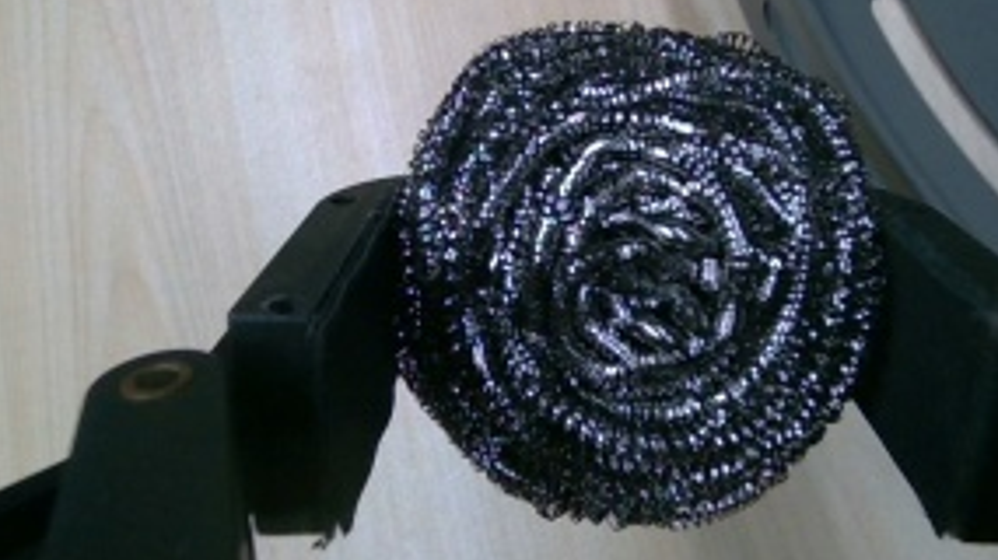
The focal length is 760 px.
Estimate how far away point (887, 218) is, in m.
0.08
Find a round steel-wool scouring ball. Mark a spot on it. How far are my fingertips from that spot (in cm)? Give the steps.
Where the fingertips would meet: pixel (601, 218), depth: about 11.2 cm
Round steel-wool scouring ball: pixel (642, 264), depth: about 6.5 cm
Ahead = object depth - fingertip depth = 6.5 - 11.2 = -4.7 cm
Right of the fingertips: about 0.0 cm
Down from the fingertips: about 0.1 cm
Total distance = sqrt(ahead^2 + right^2 + down^2) = sqrt((-4.7)^2 + 0.0^2 + 0.1^2) = 4.7 cm
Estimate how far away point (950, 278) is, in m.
0.07
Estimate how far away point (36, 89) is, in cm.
20.3
